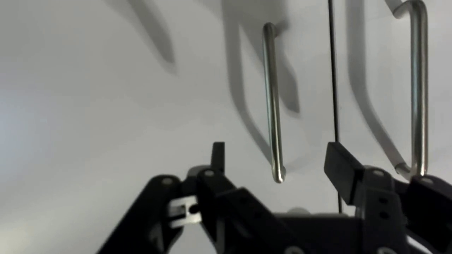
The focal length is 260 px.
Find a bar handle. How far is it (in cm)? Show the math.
Position in the image: (269, 30)
Edges: (268, 22), (278, 182)
Apparent span = sqrt((278 - 268)^2 + (182 - 22)^2) = 160 px
Real span: about 11.3 cm
Distance = focal length * real span / apparent span = 260 * 11.3 / 160 = 18.4 cm
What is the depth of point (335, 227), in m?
0.090
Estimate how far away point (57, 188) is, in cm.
24.0
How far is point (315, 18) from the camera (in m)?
0.185
